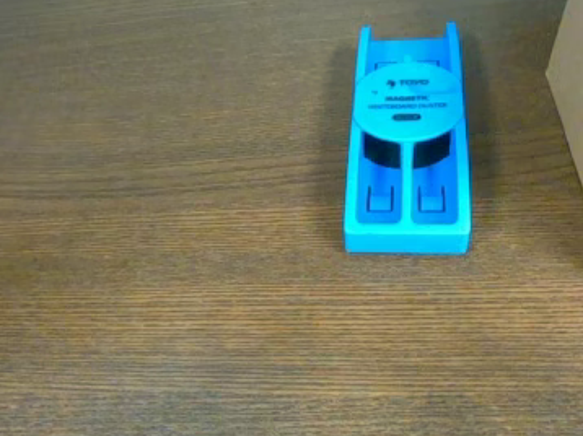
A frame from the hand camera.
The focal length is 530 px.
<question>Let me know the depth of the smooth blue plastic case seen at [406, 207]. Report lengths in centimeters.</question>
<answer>Maybe 22.2 centimeters.</answer>
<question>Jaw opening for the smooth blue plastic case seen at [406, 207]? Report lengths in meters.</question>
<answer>Around 0.052 meters, I'd say.</answer>
